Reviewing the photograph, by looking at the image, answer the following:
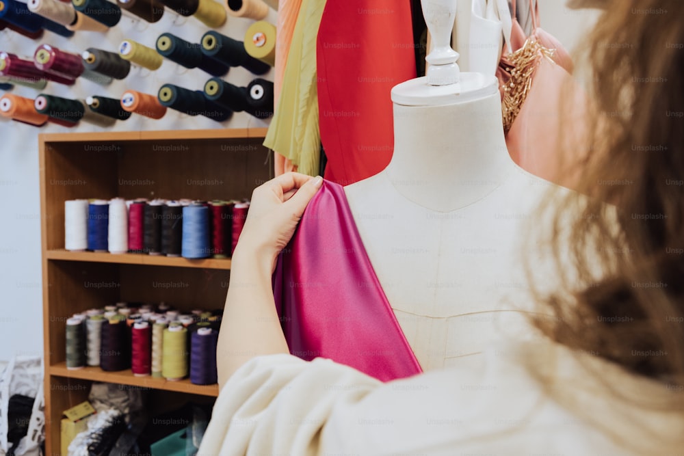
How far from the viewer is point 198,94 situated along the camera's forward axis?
1.59 m

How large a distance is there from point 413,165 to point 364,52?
11.9 inches

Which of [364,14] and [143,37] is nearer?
[364,14]

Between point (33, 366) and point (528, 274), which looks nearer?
point (528, 274)

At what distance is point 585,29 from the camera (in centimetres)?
35

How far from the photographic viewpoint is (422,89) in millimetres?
645

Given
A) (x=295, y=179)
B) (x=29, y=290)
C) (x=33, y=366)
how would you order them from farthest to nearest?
(x=29, y=290) → (x=33, y=366) → (x=295, y=179)

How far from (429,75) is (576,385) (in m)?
0.46

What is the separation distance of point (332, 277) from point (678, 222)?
43cm

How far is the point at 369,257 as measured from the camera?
0.67 m

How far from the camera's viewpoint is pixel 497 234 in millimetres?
626

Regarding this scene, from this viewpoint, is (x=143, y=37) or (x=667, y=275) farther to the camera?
(x=143, y=37)

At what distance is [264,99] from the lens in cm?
149

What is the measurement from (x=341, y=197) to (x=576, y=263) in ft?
1.33

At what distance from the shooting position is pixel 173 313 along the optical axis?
5.40 ft

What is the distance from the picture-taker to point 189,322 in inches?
61.3

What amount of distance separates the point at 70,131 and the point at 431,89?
6.55ft

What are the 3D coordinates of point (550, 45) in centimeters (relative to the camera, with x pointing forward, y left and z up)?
(92, -40, 35)

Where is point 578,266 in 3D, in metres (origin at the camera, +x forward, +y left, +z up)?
(0.33, -0.16, -0.03)

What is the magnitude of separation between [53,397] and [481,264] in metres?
1.64

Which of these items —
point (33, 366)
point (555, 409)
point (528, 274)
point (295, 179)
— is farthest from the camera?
point (33, 366)

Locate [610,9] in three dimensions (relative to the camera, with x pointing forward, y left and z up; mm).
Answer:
(307, -172, 140)

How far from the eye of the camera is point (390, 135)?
88 cm
